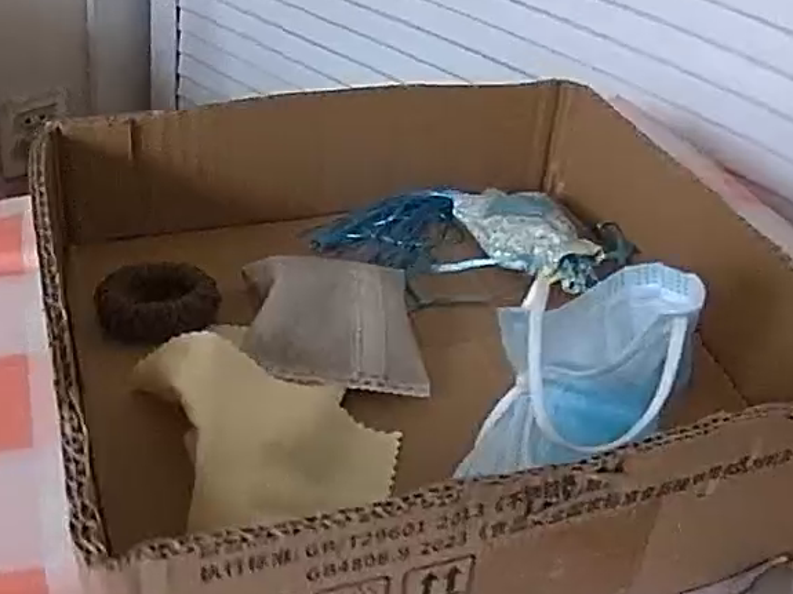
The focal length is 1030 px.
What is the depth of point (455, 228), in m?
0.471
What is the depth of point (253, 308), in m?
0.410
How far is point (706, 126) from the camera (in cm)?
60.5
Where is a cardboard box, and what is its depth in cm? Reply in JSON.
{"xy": [756, 469], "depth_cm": 28.7}
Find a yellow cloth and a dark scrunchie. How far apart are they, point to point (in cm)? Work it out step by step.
Yellow cloth: pixel (282, 449), depth: about 31.0 cm
Dark scrunchie: pixel (152, 301), depth: about 39.7 cm
Offset across the image: about 8.0 cm
Depth offset = 39.7 - 31.0 = 8.7 cm
Total distance = sqrt(offset across the image^2 + depth offset^2) = sqrt(8.0^2 + 8.7^2) = 11.8 cm
